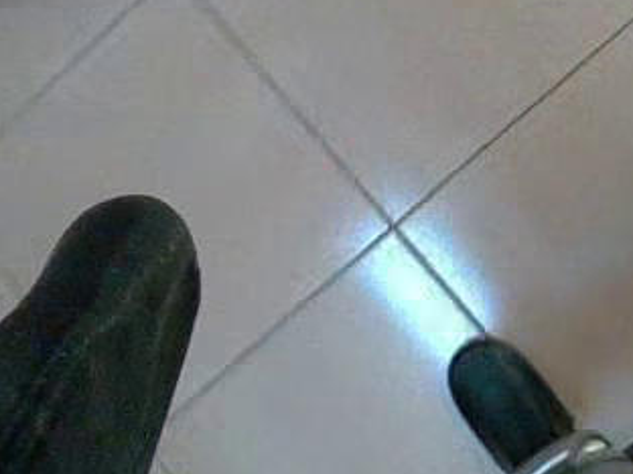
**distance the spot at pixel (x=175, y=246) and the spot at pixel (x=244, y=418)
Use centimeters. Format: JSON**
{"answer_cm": 64}

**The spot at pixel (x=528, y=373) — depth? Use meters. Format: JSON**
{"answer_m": 0.64}

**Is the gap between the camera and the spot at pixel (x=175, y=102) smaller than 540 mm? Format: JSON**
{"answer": false}

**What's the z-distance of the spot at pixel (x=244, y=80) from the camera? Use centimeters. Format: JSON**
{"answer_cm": 70}

